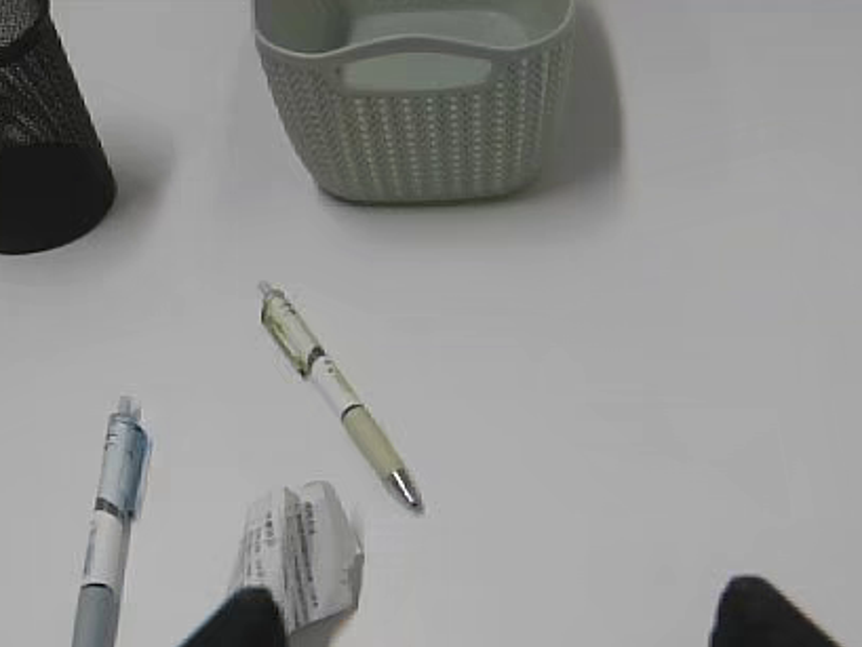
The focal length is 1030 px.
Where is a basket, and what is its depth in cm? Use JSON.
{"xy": [416, 89], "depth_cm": 44.8}
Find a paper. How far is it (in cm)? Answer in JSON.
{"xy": [300, 553], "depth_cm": 36.1}
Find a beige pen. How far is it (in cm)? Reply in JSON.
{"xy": [281, 317], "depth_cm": 46.0}
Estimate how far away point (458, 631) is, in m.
0.372
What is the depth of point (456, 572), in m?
0.387
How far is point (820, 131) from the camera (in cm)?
54.5
